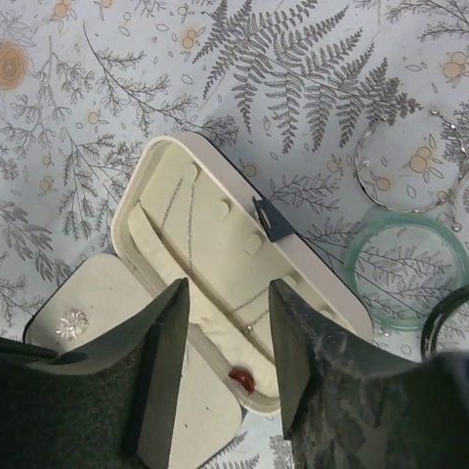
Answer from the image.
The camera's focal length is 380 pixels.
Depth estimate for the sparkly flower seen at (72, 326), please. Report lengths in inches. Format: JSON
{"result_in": 10.5}
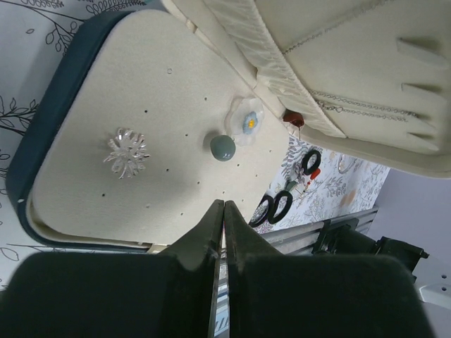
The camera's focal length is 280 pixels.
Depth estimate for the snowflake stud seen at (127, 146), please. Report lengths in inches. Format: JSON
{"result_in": 4.6}
